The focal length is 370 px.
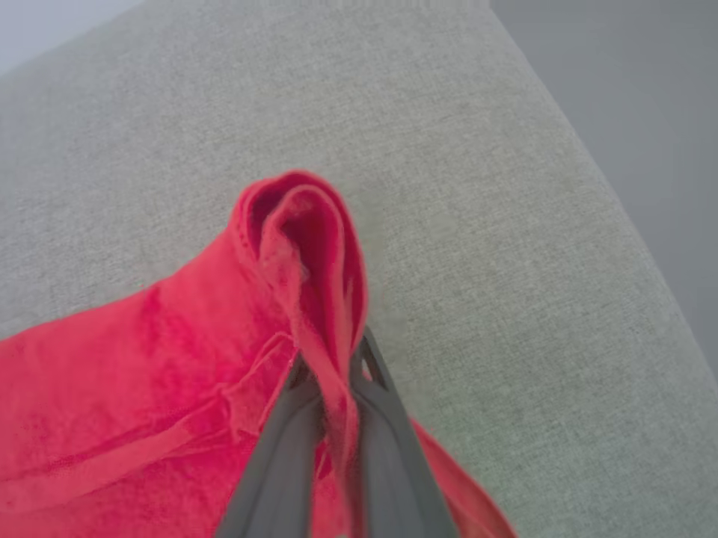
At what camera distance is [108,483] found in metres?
0.148

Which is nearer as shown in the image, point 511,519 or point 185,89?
point 511,519

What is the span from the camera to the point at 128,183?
0.677 ft

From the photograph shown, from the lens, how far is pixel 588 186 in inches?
7.28

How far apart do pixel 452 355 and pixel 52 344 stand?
0.610 ft

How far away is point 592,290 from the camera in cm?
17.2

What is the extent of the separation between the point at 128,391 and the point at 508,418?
0.545ft

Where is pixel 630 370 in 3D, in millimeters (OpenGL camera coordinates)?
(116, -44, -163)

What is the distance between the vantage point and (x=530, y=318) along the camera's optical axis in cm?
17.1

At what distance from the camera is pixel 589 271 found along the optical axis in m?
0.174

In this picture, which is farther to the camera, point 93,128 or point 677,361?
point 93,128

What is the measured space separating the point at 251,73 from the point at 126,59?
9.7cm

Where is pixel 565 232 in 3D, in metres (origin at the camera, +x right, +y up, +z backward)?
(0.098, 0.018, -0.180)

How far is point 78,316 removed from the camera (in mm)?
168

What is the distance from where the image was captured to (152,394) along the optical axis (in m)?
0.154

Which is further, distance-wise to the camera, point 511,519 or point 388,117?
point 388,117

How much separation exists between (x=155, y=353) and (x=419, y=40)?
22.2 centimetres
